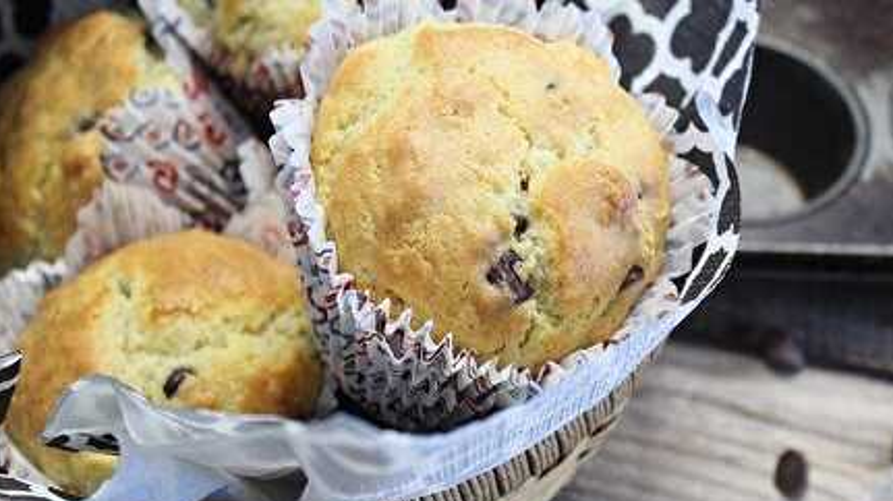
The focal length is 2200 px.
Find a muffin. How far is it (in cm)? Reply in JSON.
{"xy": [494, 189], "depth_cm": 42.7}
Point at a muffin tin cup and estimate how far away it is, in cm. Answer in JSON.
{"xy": [796, 137], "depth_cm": 61.0}
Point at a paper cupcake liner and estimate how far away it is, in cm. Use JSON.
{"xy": [81, 251], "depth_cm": 48.7}
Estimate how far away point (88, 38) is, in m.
0.507
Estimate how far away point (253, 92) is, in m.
0.505
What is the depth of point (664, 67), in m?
0.480
